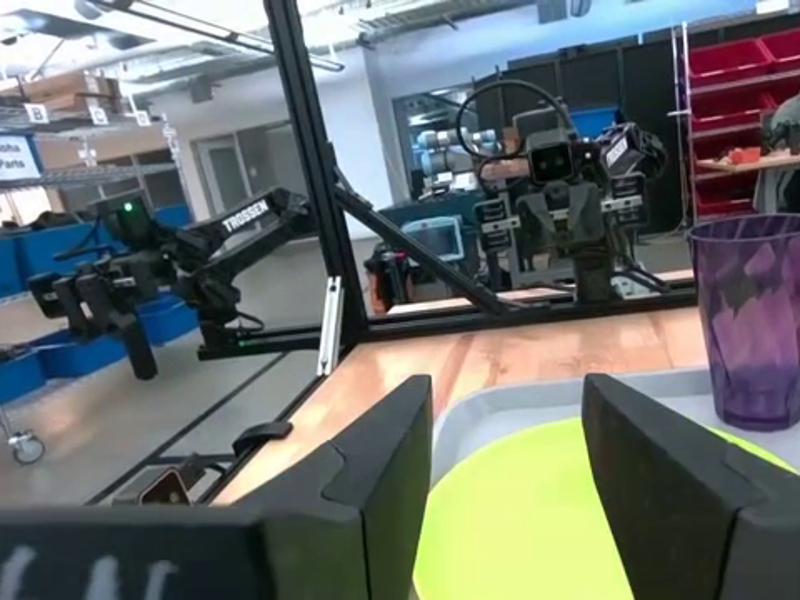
the cup at pixel (754, 250) horizontal side vs hand: Right
forward distance from the jaw tips along the gripper's pointing direction to the cup at pixel (754, 250): 280mm
